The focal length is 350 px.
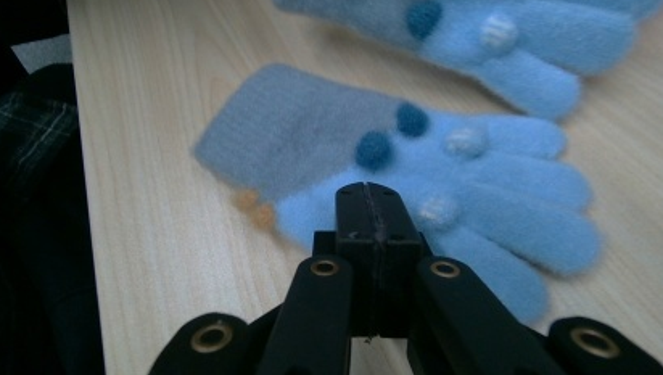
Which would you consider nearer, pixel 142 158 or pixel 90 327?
pixel 142 158

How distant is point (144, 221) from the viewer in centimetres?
13.8

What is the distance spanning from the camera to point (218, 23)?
0.19 m

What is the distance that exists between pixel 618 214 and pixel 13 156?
322 mm

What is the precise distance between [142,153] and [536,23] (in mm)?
166

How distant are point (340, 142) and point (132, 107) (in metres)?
0.11

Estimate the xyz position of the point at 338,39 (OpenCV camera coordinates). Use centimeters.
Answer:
(0.3, -7.1, 16.8)

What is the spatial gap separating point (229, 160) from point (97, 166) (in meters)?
0.07

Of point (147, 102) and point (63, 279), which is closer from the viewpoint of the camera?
point (147, 102)

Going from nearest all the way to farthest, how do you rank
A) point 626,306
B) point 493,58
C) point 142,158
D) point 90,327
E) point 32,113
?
point 626,306, point 493,58, point 142,158, point 90,327, point 32,113

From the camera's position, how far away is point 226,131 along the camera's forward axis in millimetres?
147

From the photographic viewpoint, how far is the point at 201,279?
0.12m

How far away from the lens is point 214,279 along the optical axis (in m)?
0.12

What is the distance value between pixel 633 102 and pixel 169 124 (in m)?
0.19

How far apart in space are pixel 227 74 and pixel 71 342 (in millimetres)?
163

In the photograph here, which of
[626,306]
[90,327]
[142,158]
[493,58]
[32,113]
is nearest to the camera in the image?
[626,306]

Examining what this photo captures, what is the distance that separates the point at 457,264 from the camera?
0.07 m

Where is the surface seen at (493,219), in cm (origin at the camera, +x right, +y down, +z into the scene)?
(5.1, 1.0, 11.1)

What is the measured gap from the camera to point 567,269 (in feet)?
0.34

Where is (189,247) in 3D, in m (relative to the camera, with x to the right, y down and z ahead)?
(-0.053, 0.022, 0.130)

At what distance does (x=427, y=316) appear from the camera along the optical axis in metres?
0.06

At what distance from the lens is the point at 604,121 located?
0.423 ft

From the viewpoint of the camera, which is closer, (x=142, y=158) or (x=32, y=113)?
(x=142, y=158)
